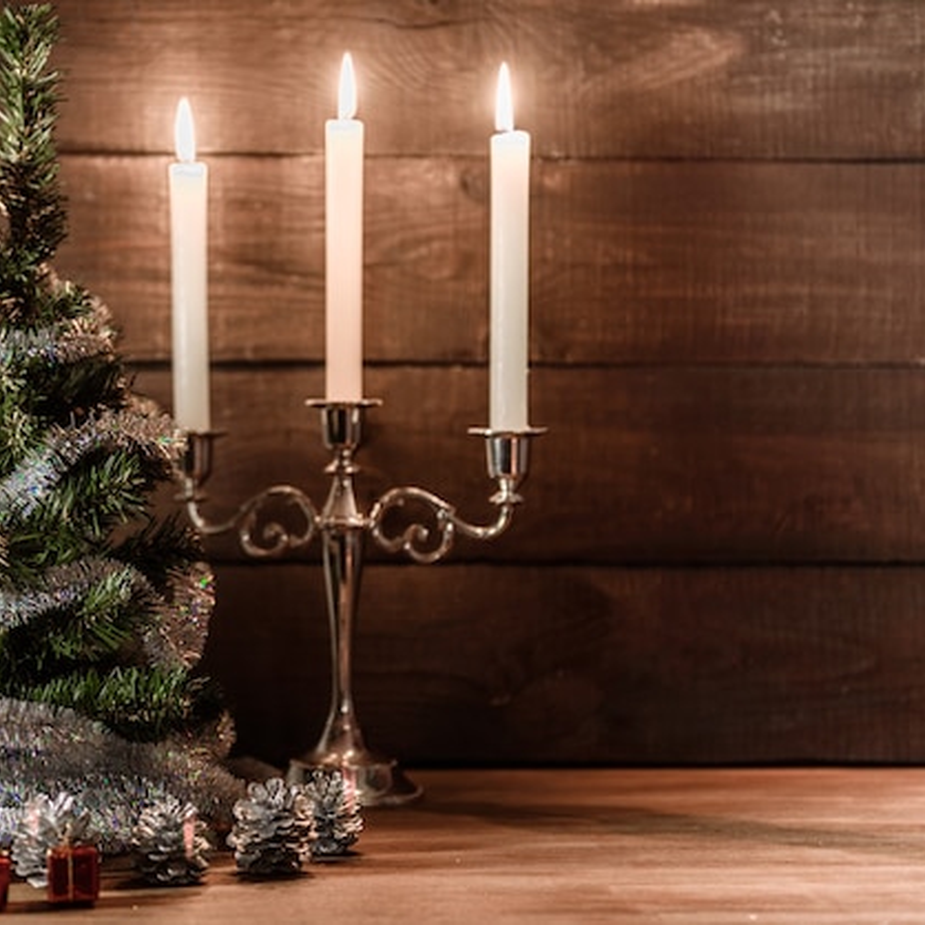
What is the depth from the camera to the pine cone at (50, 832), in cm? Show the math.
Edges: (42, 793), (42, 889)
Physical size across the line of sight ≈ 4.8 cm
Size in pixels = 889 - 793 = 96 px
Focal length ≈ 1740 px
Depth = focal length × physical size / size in pixels = 1740 × 4.8 / 96 = 87.0 cm
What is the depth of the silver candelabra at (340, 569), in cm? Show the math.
Edges: (363, 397), (363, 807)
Physical size across the line of sight ≈ 26.2 cm
Size in pixels = 807 - 397 = 410 px
Depth = focal length × physical size / size in pixels = 1740 × 26.2 / 410 = 111.2 cm
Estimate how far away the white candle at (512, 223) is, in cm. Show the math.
Edges: (508, 65), (508, 431)
Physical size across the line of sight ≈ 22.1 cm
Size in pixels = 431 - 65 = 366 px
Depth = focal length × physical size / size in pixels = 1740 × 22.1 / 366 = 105.1 cm
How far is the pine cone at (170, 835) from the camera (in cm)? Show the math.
Edges: (170, 795), (170, 886)
Physical size across the line of sight ≈ 4.7 cm
Size in pixels = 886 - 795 = 91 px
Depth = focal length × physical size / size in pixels = 1740 × 4.7 / 91 = 89.9 cm
